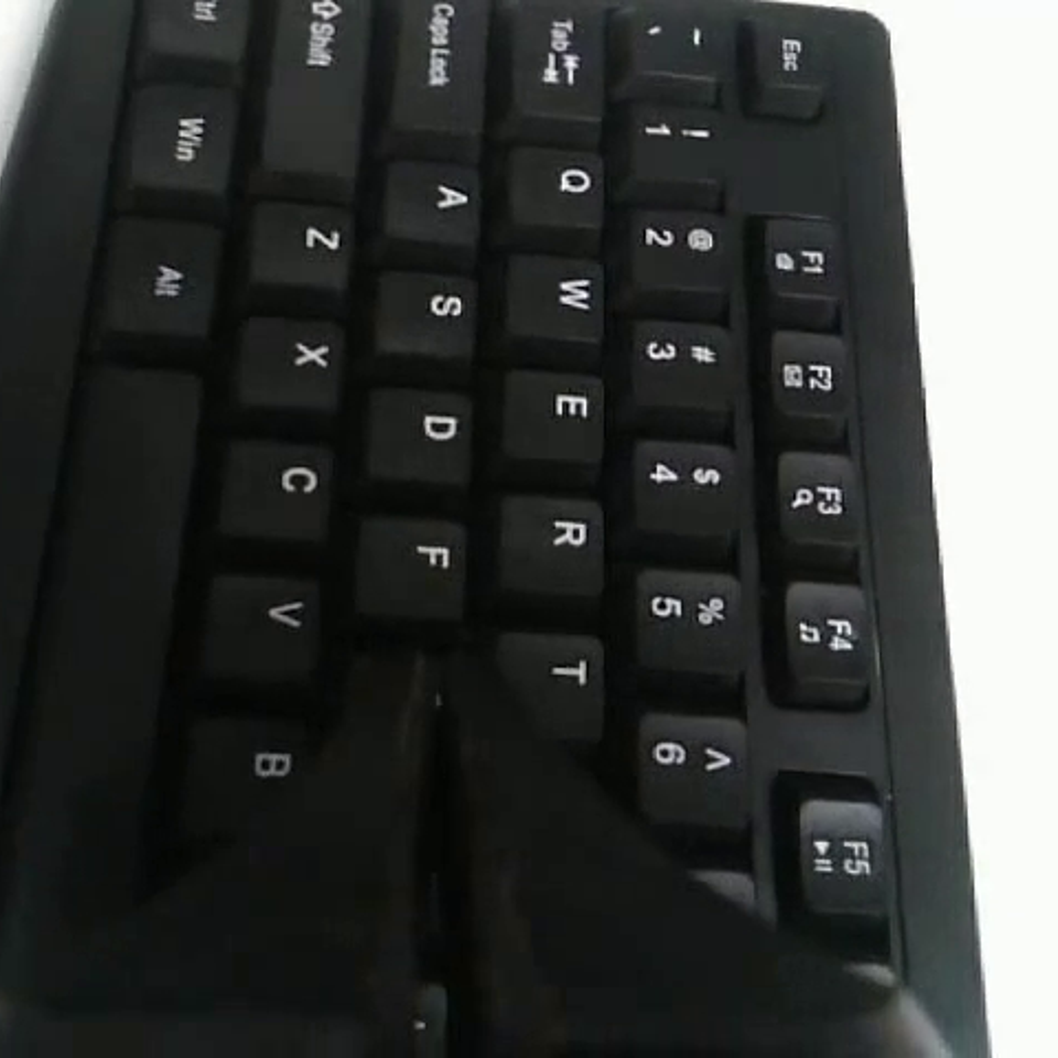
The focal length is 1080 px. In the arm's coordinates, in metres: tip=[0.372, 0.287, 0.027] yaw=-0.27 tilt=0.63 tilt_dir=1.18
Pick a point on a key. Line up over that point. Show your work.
Key: pixel (316, 100)
Where the gripper would land: (419, 788)
Gap right in the picture ≈ -0.017 m
Gap up in the picture ≈ 0.102 m
Picture right, in the arm's axes = (cos(yaw), sin(yaw)) = (cos(-0.27), sin(-0.27)) = (0.964, -0.267)
Picture up, in the arm's axes = (-sin(yaw), cos(yaw)) = (0.267, 0.964)
Move = gap right · picture right + gap up · picture up = -0.017 · (0.964, -0.267) + 0.102 · (0.267, 0.964) = (0.011, 0.103) m
Target = tip + move = (0.372, 0.287) + (0.011, 0.103) = (0.383, 0.390) m
Distance to move = √(0.011² + 0.103²) = 0.104 m
Lined up to begin with (within 0.02 m)? 0.104 ≥ 0.02, so no
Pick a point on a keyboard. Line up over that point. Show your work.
Keyboard: pixel (428, 325)
Where the gripper would land: (419, 788)
Gap right in the picture ≈ 0.001 m
Gap up in the picture ≈ 0.065 m
Picture right, in the arm's axes = (cos(yaw), sin(yaw)) = (cos(-0.27), sin(-0.27)) = (0.964, -0.267)
Picture up, in the arm's axes = (-sin(yaw), cos(yaw)) = (0.267, 0.964)
Move = gap right · picture right + gap up · picture up = 0.001 · (0.964, -0.267) + 0.065 · (0.267, 0.964) = (0.018, 0.062) m
Target = tip + move = (0.372, 0.287) + (0.018, 0.062) = (0.390, 0.349) m
Distance to move = √(0.018² + 0.062²) = 0.065 m
Lined up to begin with (within 0.02 m)? 0.065 ≥ 0.02, so no
